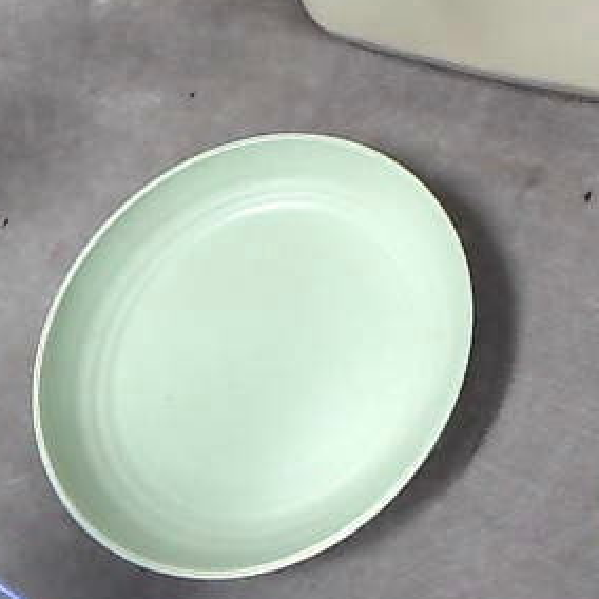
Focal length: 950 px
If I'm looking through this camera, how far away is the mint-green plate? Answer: Its depth is about 41.0cm.
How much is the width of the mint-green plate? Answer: Roughly 19.6cm.
